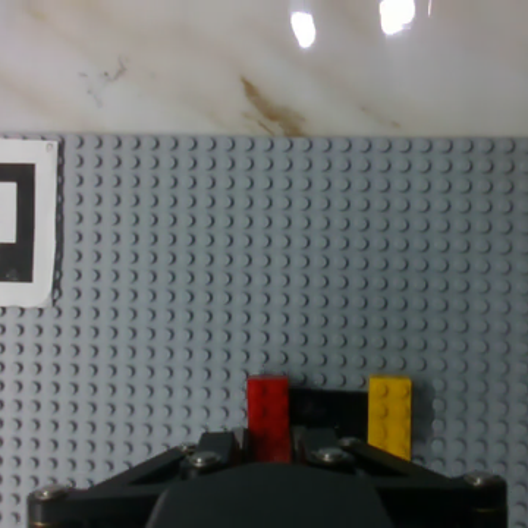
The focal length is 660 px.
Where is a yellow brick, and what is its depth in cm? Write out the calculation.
Position in the image: (390, 387)
Endpoints: (368, 418), (409, 418)
Apparent size = 409 - 368 = 41 px
True size ≈ 1.5 cm
Distance = focal length * true size / apparent size = 660 * 1.5 / 41 = 24.1 cm
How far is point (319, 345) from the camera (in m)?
0.269
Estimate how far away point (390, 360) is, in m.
0.268
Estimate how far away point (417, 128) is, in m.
0.268
